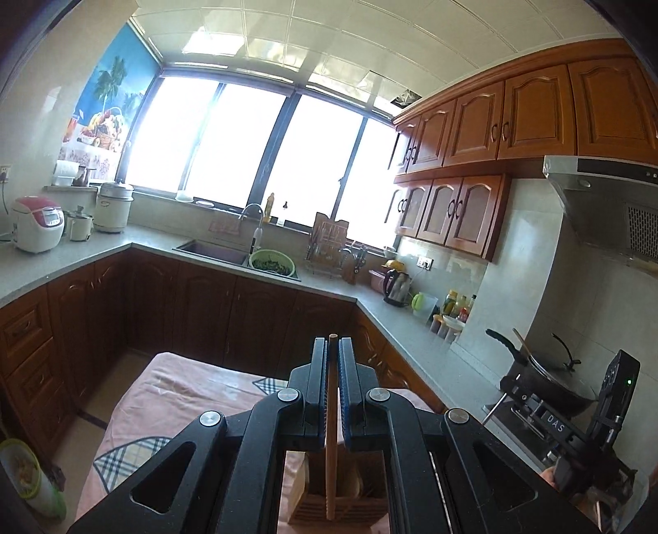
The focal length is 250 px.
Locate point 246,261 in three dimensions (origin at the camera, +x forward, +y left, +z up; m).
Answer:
(1.602, 0.551, 0.120)

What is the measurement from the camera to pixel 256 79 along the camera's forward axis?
160.9cm

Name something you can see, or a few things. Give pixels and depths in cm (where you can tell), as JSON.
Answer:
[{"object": "rice cooker", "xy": [37, 224]}, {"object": "kettle", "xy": [397, 288], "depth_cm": 169.5}, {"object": "light wooden chopstick", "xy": [331, 460]}, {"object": "wok", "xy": [551, 390]}, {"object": "sink", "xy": [214, 252]}, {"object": "wooden utensil holder", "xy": [350, 507]}]

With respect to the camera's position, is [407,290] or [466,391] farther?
[407,290]

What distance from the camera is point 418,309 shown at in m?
1.508

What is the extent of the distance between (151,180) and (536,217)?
8.698 ft

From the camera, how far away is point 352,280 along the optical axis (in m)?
1.916

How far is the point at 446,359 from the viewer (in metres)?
0.943

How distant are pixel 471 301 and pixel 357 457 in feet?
4.316

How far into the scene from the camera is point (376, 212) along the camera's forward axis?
2.240 meters

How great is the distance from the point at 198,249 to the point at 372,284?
133.5cm

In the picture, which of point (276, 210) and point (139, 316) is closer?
point (139, 316)

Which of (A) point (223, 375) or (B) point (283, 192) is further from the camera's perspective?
(B) point (283, 192)

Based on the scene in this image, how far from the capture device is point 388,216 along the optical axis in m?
2.067

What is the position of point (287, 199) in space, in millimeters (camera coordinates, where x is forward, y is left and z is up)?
(2013, 360, 663)

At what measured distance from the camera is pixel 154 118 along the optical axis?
1504 mm

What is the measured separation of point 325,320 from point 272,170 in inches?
51.13

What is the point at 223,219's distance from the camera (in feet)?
5.832
